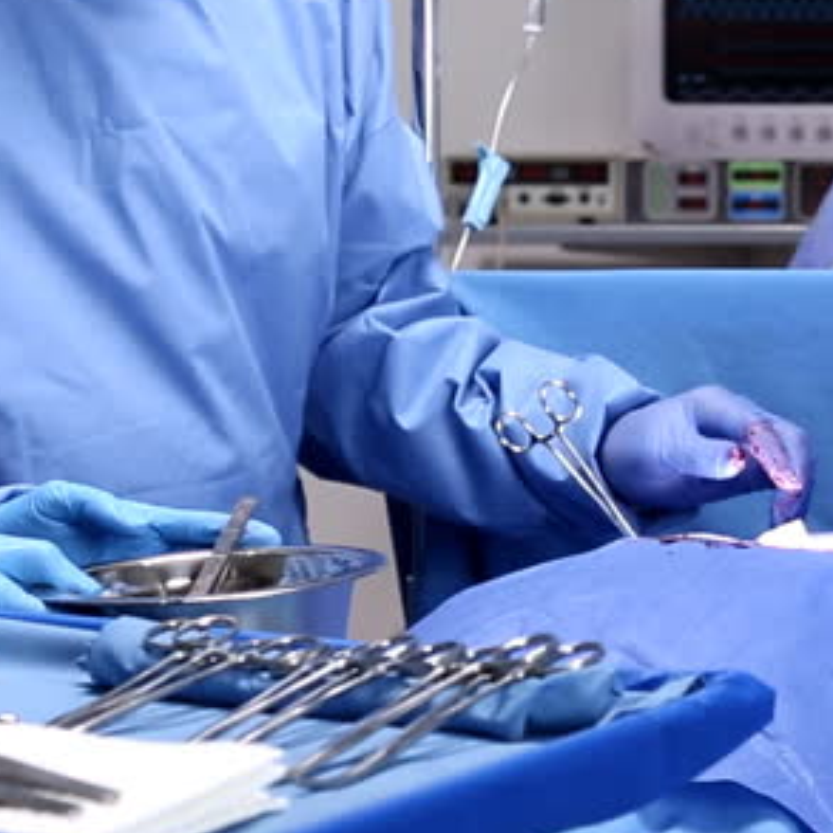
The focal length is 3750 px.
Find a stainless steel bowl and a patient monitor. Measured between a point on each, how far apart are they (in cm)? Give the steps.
Stainless steel bowl: at (237, 589), depth ≈ 205.6 cm
Patient monitor: at (808, 4), depth ≈ 380.1 cm
Offset across the image ≈ 53.7 cm
Depth offset = 380.1 − 205.6 = 174.5 cm
Total distance = √(offset across the image² + depth offset²) = √(53.7² + 174.5²) = 182.6 cm
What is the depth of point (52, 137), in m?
2.352
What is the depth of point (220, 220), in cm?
238.2
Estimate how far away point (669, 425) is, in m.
2.277
